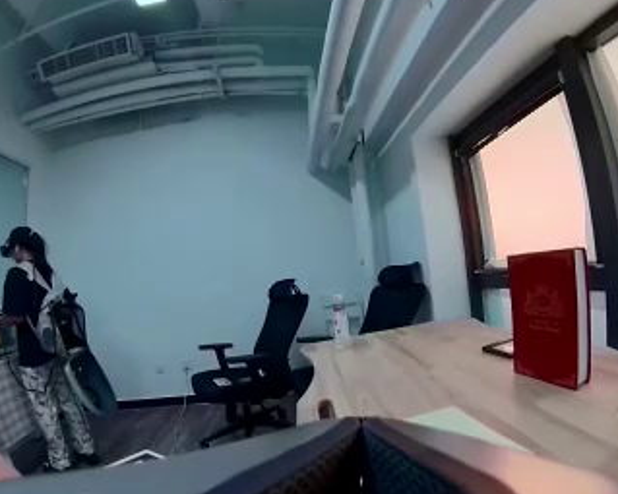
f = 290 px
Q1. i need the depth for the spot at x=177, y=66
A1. 2156 millimeters

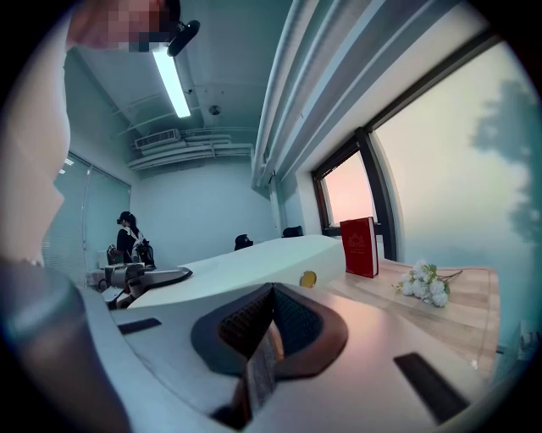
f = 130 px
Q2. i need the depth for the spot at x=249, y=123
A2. 2246 millimeters

